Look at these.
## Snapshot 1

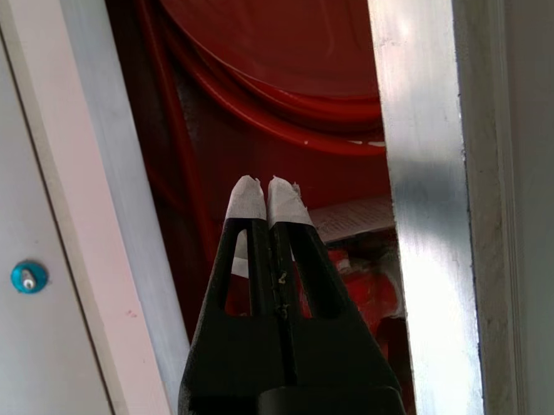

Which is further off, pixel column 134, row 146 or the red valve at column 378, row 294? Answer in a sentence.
The red valve at column 378, row 294 is farther.
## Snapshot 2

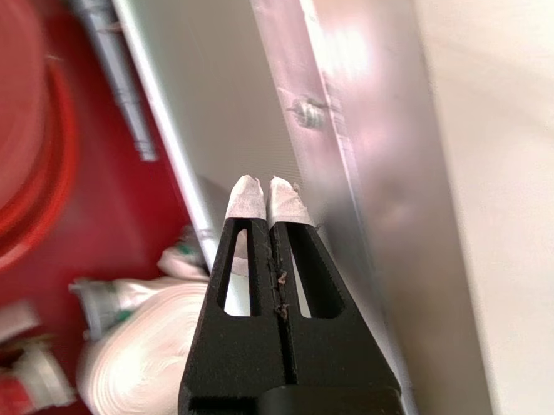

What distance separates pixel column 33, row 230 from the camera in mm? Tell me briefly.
Approximately 504 mm.
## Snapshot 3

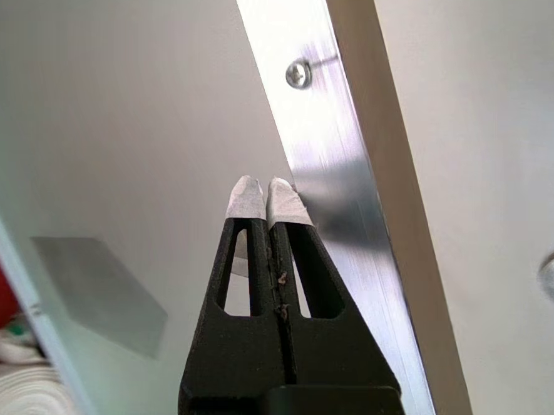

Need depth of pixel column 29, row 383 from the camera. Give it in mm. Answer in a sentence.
I'd say 567 mm.
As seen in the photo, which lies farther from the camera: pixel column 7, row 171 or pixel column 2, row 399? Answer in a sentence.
Pixel column 2, row 399 is farther.
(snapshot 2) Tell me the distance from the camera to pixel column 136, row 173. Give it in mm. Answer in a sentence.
It's 707 mm away.
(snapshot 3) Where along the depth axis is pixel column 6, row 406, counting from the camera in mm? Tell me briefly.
535 mm or so.
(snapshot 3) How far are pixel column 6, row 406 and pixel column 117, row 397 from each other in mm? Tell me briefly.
Approximately 166 mm.
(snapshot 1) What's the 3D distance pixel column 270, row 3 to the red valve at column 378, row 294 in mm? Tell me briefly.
approx 352 mm
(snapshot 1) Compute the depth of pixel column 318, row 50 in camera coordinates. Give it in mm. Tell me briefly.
Around 405 mm.
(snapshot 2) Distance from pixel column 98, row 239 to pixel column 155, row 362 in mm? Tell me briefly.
Just about 235 mm.
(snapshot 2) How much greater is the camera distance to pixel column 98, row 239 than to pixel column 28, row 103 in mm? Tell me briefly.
Close to 228 mm.
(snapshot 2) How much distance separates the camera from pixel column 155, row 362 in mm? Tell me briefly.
About 645 mm.
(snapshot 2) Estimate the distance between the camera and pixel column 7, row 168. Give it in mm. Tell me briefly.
Looks like 456 mm.
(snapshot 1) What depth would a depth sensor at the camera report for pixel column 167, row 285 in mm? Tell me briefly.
About 382 mm.
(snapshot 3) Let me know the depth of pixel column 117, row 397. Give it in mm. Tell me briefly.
Roughly 545 mm from the viewpoint.
